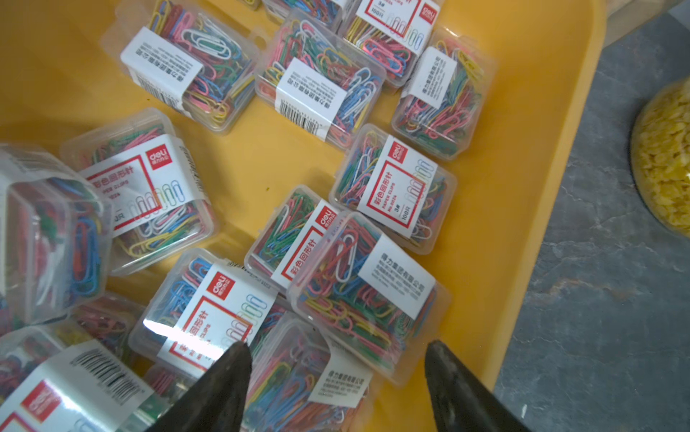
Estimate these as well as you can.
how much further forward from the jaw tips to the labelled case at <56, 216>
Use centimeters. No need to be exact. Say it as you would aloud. two centimetres
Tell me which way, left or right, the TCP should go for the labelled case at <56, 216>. left
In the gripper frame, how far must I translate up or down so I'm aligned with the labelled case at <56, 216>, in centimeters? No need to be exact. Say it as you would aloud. up: five centimetres
